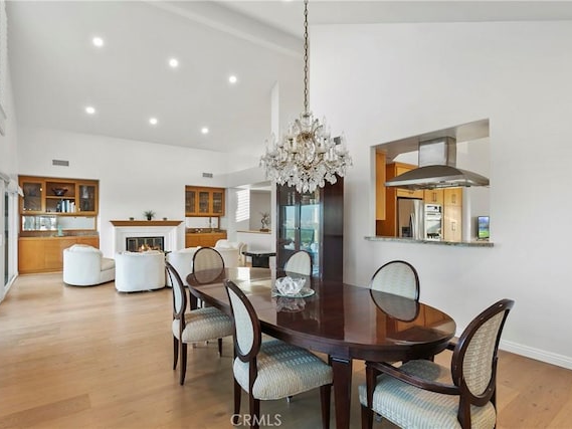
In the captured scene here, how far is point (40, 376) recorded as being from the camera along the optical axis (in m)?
2.55

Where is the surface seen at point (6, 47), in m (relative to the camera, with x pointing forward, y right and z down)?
(4.78, -4.29, -2.56)

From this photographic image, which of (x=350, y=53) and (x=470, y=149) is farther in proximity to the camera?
(x=470, y=149)

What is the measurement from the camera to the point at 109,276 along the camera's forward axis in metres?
6.16

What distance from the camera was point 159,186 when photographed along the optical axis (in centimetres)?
861

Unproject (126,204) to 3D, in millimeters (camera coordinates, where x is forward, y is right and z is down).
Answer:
(8085, -4109, -260)

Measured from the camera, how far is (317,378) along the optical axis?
1809mm

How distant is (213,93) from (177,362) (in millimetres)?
5595

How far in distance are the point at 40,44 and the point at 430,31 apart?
19.0ft

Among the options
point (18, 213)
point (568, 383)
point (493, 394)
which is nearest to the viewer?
point (493, 394)

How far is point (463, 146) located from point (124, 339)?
6984 millimetres

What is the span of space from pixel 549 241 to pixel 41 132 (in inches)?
362

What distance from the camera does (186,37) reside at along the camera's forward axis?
5.28 m

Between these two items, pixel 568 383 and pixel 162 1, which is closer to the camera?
pixel 568 383

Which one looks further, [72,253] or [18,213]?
[18,213]

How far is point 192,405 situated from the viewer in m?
2.18

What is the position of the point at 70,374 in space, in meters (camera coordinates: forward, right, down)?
(2.58, -1.77, 1.32)

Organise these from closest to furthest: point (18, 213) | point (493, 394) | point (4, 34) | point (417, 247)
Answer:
point (493, 394) < point (417, 247) < point (4, 34) < point (18, 213)

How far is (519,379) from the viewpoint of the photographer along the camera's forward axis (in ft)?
8.42

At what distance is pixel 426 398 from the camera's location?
1.51 metres

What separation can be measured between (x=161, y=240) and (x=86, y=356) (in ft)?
19.2

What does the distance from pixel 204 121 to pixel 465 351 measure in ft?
24.8

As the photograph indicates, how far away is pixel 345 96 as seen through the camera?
4.56m
